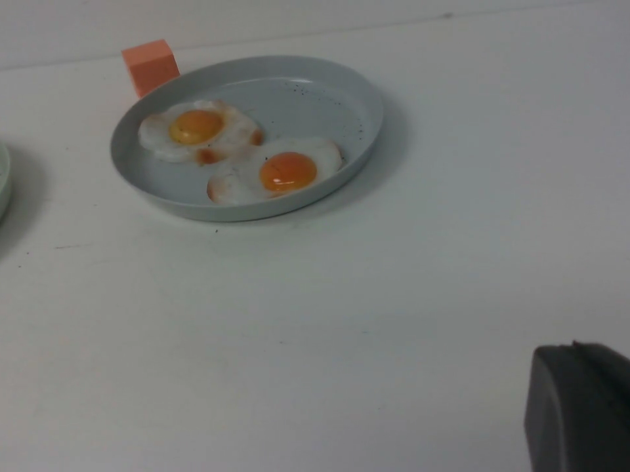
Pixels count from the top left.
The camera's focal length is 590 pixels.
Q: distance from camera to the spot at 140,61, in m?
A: 0.461 m
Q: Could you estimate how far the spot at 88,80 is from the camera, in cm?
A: 52.7 cm
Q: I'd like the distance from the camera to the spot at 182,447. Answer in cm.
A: 25.9 cm
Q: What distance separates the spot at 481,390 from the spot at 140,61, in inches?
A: 13.8 in
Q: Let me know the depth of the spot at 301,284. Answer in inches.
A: 12.6 in
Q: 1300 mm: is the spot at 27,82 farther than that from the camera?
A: no
